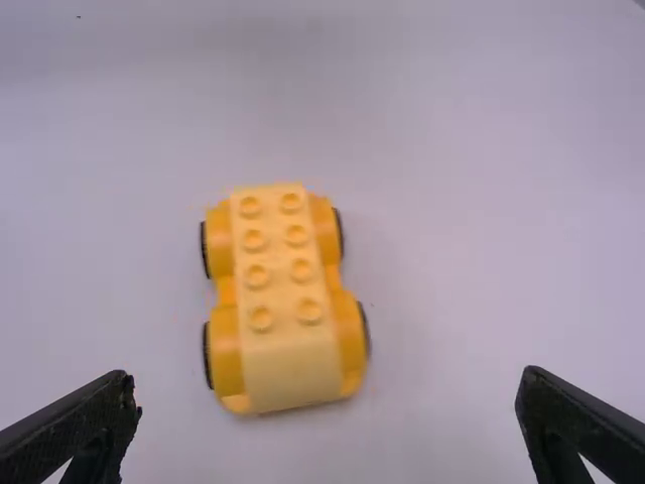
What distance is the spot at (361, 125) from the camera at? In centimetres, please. approximately 24.8 cm
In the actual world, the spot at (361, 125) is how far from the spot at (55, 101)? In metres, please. approximately 0.191 m
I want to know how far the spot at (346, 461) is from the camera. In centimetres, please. approximately 14.6 cm
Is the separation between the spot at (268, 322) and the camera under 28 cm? yes
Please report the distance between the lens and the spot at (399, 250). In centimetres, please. approximately 19.8 cm
